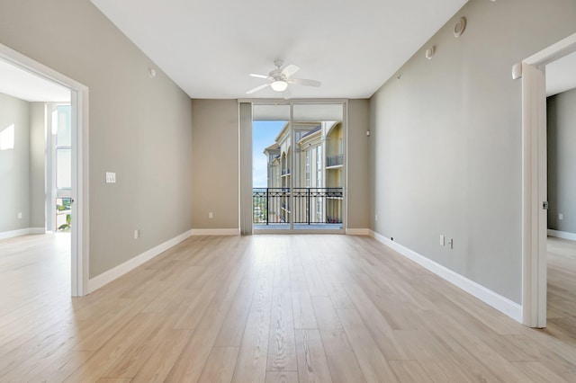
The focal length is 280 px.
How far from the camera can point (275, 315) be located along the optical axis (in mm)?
2318

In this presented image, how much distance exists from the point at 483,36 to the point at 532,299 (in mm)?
2367

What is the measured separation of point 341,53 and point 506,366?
12.7ft

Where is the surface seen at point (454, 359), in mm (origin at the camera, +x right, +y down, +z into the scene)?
(1032, 1043, 1712)

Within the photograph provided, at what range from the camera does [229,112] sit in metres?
6.19

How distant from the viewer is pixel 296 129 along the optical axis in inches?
257

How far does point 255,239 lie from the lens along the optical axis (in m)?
5.66

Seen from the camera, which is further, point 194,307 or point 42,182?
point 42,182

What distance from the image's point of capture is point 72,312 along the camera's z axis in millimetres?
2387

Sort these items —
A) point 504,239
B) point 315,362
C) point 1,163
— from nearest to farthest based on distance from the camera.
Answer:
point 315,362 < point 504,239 < point 1,163

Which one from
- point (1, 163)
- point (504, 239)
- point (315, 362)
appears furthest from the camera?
point (1, 163)

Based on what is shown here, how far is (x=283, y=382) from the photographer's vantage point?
4.95 feet

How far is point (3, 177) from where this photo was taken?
19.2 feet

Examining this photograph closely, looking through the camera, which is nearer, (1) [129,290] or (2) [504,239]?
(2) [504,239]

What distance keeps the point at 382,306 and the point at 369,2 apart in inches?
119

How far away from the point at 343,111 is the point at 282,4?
3.68 meters

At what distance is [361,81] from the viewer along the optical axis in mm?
5117

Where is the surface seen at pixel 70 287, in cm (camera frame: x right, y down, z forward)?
(-234, 103, 296)

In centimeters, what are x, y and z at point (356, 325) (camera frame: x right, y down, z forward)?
(53, 104, 213)

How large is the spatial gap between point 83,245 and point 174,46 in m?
2.76

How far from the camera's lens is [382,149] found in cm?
538

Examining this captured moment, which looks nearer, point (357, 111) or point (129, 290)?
point (129, 290)

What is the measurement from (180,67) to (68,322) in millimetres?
3802
